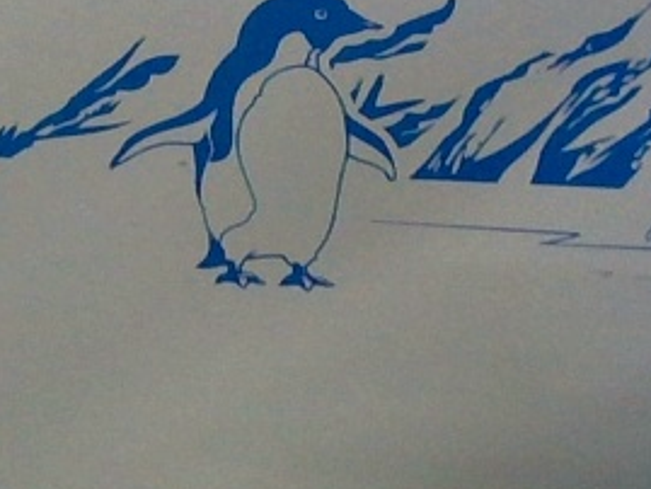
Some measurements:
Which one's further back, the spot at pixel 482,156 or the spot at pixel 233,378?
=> The spot at pixel 233,378
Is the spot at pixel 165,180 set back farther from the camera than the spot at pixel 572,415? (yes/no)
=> No
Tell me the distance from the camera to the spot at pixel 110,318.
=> Approximately 0.378 m
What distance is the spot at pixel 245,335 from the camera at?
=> Approximately 0.381 m
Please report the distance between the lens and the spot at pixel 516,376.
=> Approximately 0.387 m
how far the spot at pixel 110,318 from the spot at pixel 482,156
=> Approximately 0.157 m
